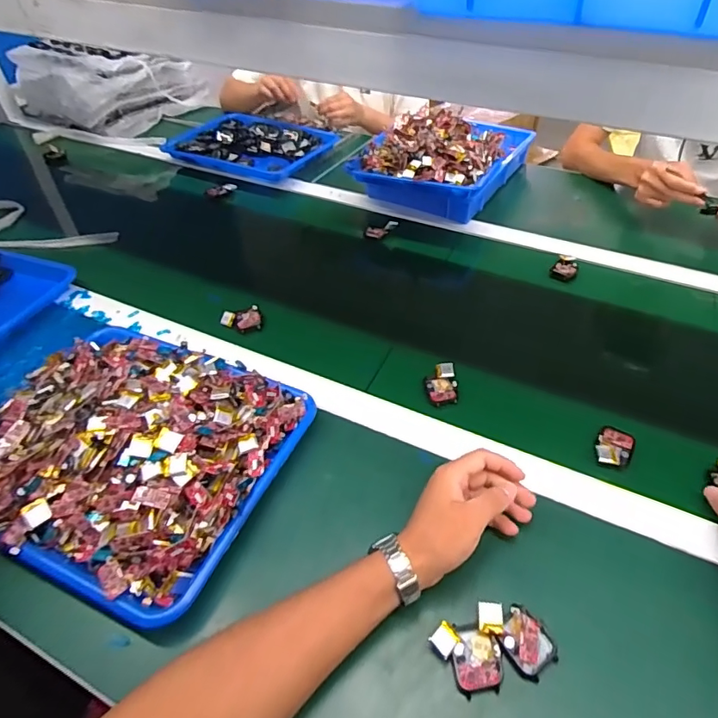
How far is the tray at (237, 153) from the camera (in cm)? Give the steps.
Edge pixels: (162, 149), (340, 136)
Real size ~ 41.3 cm
Size in the image = sqrt((340 - 162)**2 + (149 - 136)**2) = 178 px
Focal length ~ 490 px
Distance = focal length * real size / size in the image = 490 * 41.3 / 178 = 113.7 cm
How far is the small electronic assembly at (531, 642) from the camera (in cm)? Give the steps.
Edge pixels: (508, 607), (555, 662)
Real size ~ 5.9 cm
Size in the image = sqrt((555 - 508)**2 + (662 - 607)**2) = 72 px
Distance = focal length * real size / size in the image = 490 * 5.9 / 72 = 40.2 cm
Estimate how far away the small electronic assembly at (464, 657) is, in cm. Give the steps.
Edge pixels: (468, 627), (468, 698)
Real size ~ 5.7 cm
Size in the image = 698 - 627 = 71 px
Distance = focal length * real size / size in the image = 490 * 5.7 / 71 = 39.3 cm
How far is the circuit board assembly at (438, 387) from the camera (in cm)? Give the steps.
Edge pixels: (440, 363), (440, 406)
Real size ~ 5.4 cm
Size in the image = 406 - 363 = 43 px
Distance = focal length * real size / size in the image = 490 * 5.4 / 43 = 61.5 cm
